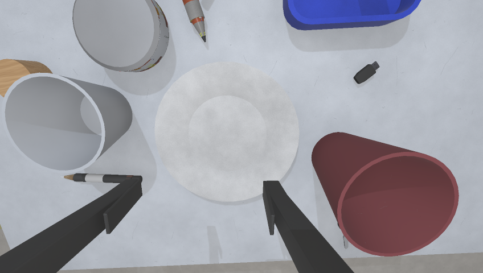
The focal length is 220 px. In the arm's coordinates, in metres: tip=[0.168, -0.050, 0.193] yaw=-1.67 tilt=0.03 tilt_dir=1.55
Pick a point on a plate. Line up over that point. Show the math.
Plate: at (226, 131)
Spot straight below the gripper: (223, 136)
Gap right in the picture ~ 0.003 m
Gap up in the picture ~ 0.006 m
Picture right, in the arm's axes = (cos(yaw), sin(yaw)) = (cos(-1.67), sin(-1.67)) = (-0.099, -0.995)
Picture up, in the arm's axes = (-sin(yaw), cos(yaw)) = (0.995, -0.099)
Move = gap right * picture right + gap up * picture up = 0.003 * (-0.099, -0.995) + 0.006 * (0.995, -0.099) = (0.006, -0.004) m
Goal = tip + move = (0.168, -0.050) + (0.006, -0.004) = (0.174, -0.054) m
Distance to move = sqrt(0.006**2 + (-0.004)**2) = 0.007 m
Lined up before moving (within 0.02 m)? 0.007 < 0.02, so yes
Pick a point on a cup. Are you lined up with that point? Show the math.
Cup: at (384, 193)
Spot straight below the gripper: (223, 136)
Gap right in the picture ~ 0.170 m
Gap up in the picture ~ -0.043 m
Picture right, in the arm's axes = (cos(yaw), sin(yaw)) = (cos(-1.67), sin(-1.67)) = (-0.099, -0.995)
Picture up, in the arm's axes = (-sin(yaw), cos(yaw)) = (0.995, -0.099)
Move = gap right * picture right + gap up * picture up = 0.170 * (-0.099, -0.995) + (-0.043) * (0.995, -0.099) = (-0.060, -0.165) m
Goal = tip + move = (0.168, -0.050) + (-0.060, -0.165) = (0.108, -0.215) m
Distance to move = sqrt((-0.060)**2 + (-0.165)**2) = 0.176 m
Lined up (within 0.02 m)? 0.176 >= 0.02, so no
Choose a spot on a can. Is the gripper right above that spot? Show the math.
Can: at (122, 33)
Spot straight below the gripper: (223, 136)
Gap right in the picture ~ -0.093 m
Gap up in the picture ~ 0.109 m
Picture right, in the arm's axes = (cos(yaw), sin(yaw)) = (cos(-1.67), sin(-1.67)) = (-0.099, -0.995)
Picture up, in the arm's axes = (-sin(yaw), cos(yaw)) = (0.995, -0.099)
Move = gap right * picture right + gap up * picture up = -0.093 * (-0.099, -0.995) + 0.109 * (0.995, -0.099) = (0.118, 0.082) m
Goal = tip + move = (0.168, -0.050) + (0.118, 0.082) = (0.286, 0.032) m
Distance to move = sqrt(0.118**2 + 0.082**2) = 0.144 m
Lined up (within 0.02 m)? 0.144 >= 0.02, so no
